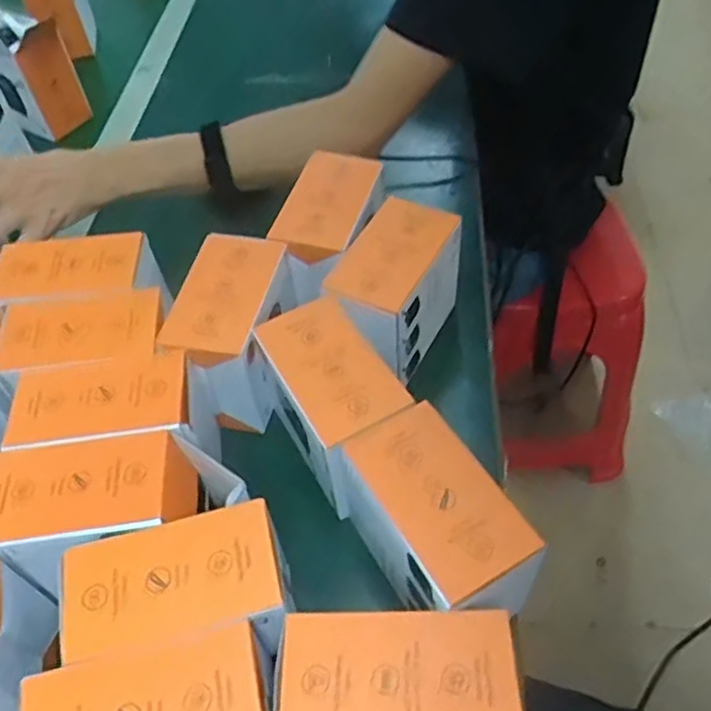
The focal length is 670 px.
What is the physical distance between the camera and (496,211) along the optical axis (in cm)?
103.8

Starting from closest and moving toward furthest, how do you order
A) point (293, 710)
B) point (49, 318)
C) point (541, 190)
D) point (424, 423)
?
1. point (293, 710)
2. point (424, 423)
3. point (49, 318)
4. point (541, 190)

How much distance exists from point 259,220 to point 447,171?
20.9 cm

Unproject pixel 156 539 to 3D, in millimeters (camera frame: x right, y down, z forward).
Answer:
(-108, 100, 363)

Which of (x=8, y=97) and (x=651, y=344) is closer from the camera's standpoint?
(x=8, y=97)

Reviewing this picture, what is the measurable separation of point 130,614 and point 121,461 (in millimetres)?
91

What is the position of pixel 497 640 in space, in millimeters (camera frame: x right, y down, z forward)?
(67, 135, 316)

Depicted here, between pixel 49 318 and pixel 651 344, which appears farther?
pixel 651 344

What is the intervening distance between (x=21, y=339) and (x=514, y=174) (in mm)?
718

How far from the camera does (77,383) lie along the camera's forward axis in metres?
0.437

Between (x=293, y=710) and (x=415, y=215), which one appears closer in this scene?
(x=293, y=710)

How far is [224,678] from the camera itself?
0.317 meters

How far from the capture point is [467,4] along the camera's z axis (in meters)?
0.937

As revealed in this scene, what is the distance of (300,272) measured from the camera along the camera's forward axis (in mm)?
535

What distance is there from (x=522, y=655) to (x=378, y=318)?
3.106 feet

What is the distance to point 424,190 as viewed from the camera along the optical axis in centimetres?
71.2

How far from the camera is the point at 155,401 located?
0.426m

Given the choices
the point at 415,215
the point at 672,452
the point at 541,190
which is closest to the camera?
the point at 415,215

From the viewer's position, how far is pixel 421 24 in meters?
1.118

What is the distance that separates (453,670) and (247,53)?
4.096 ft

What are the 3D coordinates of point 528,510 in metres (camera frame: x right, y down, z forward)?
(0.331, 0.295, 1.275)

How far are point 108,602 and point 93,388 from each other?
0.145m

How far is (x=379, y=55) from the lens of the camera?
618 mm
